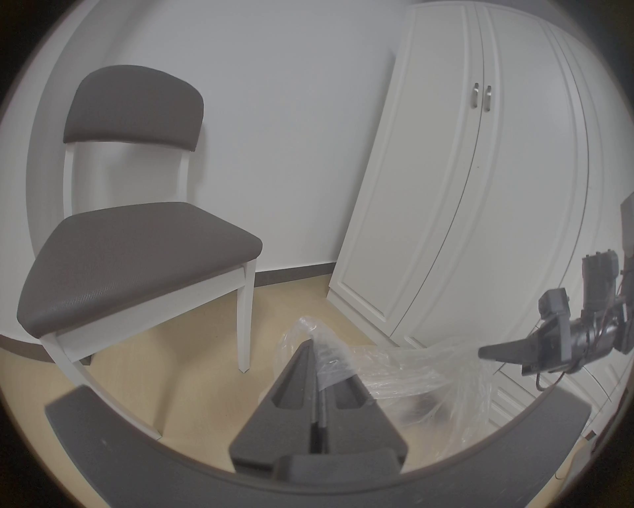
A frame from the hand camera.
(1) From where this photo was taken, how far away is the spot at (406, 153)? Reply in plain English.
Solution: About 53.6 cm from the camera.
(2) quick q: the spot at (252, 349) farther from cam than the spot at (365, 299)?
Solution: no
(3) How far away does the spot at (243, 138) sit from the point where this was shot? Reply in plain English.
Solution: That's 51.6 cm.
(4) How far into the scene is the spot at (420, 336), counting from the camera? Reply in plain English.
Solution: Depth: 53.7 cm.
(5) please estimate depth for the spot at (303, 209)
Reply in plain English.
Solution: The camera is 83.9 cm from the spot at (303, 209).
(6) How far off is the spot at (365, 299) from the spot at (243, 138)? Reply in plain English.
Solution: Around 81.2 cm, point to point.
